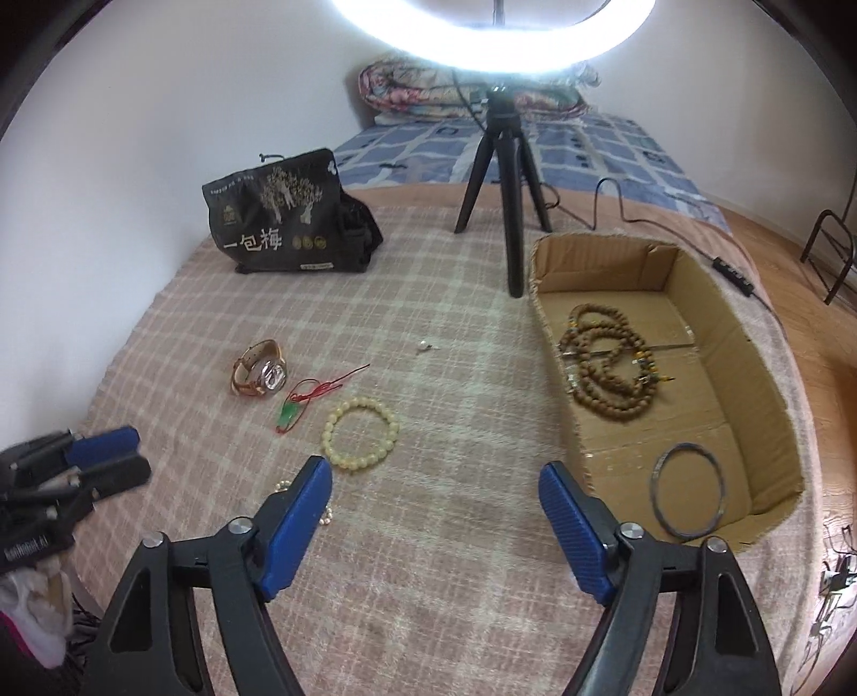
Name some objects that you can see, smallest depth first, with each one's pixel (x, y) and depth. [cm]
white pearl bracelet: [354, 463], 22.4 cm
brown wooden bead necklace: [594, 386], 23.0 cm
black tripod: [504, 134], 23.3 cm
green pendant: [291, 410], 26.2 cm
wristwatch: [261, 371], 26.5 cm
black snack bag: [295, 213], 31.9 cm

